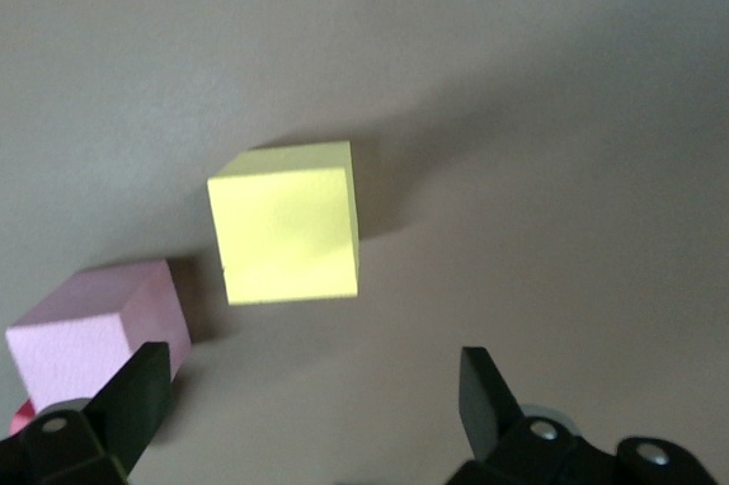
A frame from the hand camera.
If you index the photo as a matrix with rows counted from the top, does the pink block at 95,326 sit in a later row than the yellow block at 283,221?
Yes
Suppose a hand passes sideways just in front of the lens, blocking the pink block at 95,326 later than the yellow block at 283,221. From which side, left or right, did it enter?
Right
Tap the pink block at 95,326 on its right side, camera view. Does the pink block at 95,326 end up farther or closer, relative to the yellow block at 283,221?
Farther
